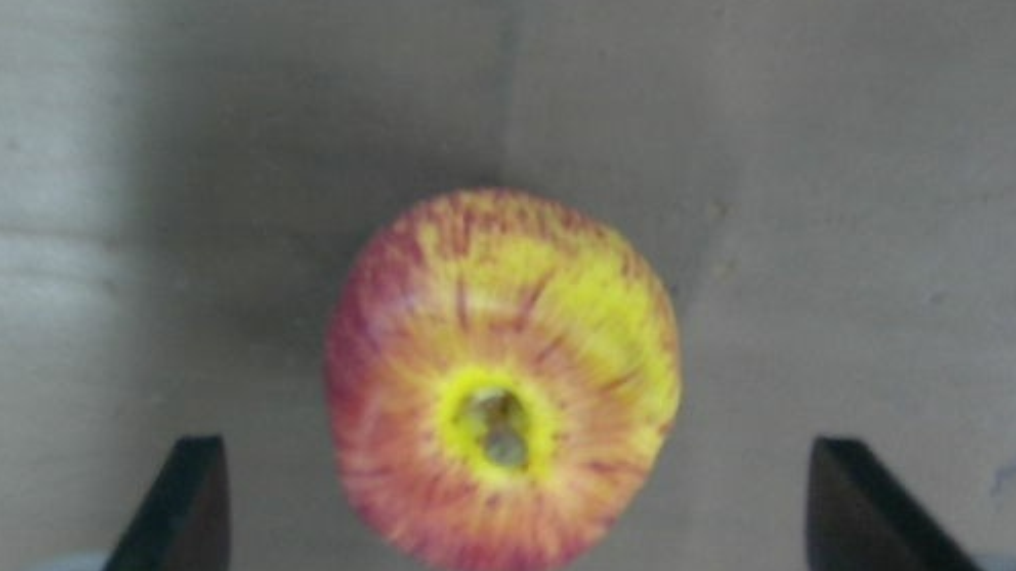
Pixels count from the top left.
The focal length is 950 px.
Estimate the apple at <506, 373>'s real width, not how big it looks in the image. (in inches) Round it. Around 3in.
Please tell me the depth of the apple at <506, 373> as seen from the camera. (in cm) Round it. Around 17cm.
